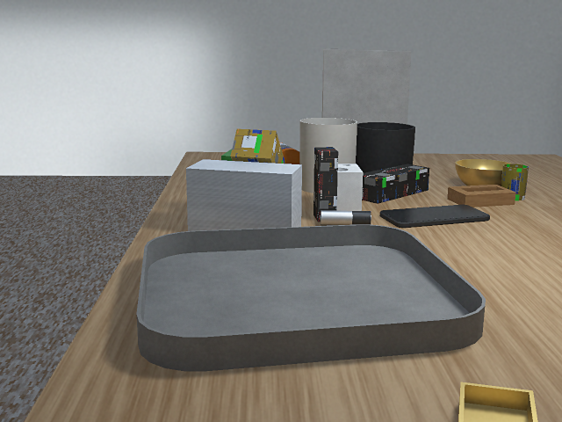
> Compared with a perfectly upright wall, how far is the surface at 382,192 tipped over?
Around 0°.
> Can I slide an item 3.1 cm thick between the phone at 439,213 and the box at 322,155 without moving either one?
Yes.
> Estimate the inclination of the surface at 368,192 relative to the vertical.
Around 0°.
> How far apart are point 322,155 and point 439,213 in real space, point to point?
Around 19.7 cm.
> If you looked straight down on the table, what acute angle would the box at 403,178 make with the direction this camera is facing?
Around 46°.
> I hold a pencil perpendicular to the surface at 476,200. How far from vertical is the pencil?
Around 90°.
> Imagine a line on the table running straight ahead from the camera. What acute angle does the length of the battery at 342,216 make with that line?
Around 88°.
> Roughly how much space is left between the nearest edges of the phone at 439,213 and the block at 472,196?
Around 1.0 cm.
